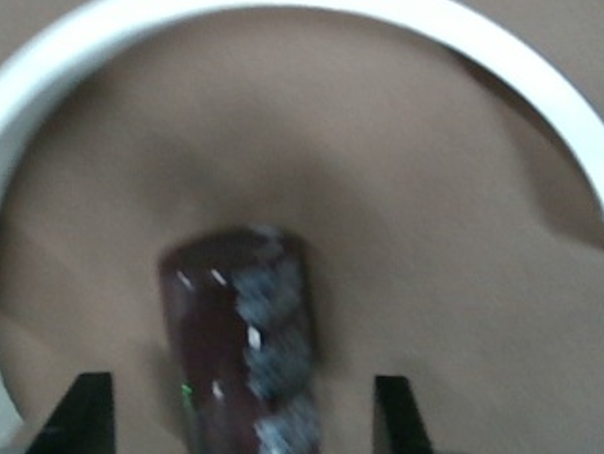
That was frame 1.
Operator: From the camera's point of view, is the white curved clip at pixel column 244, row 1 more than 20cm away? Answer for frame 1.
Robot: Nope
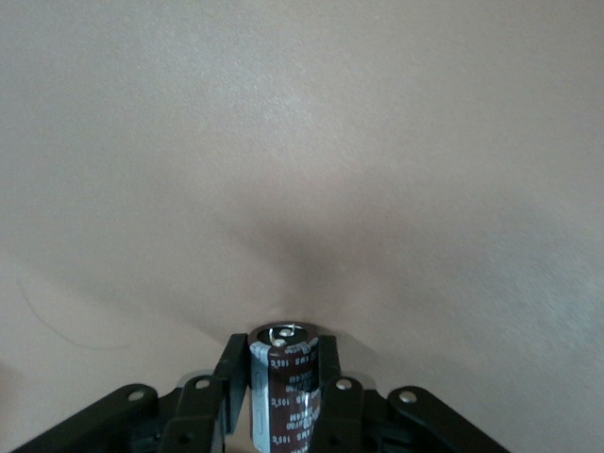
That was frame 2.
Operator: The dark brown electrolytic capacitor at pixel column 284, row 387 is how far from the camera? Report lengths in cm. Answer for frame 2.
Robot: 14.0cm
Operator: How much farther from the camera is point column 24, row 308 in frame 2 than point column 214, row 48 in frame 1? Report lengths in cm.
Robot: 2.8cm
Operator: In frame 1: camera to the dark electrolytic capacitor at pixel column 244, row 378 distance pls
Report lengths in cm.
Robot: 15.3cm
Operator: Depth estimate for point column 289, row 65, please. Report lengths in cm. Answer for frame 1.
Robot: 15.8cm
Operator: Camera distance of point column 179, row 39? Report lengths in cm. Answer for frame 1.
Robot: 15.8cm
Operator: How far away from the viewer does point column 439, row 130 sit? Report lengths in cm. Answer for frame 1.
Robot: 16.0cm
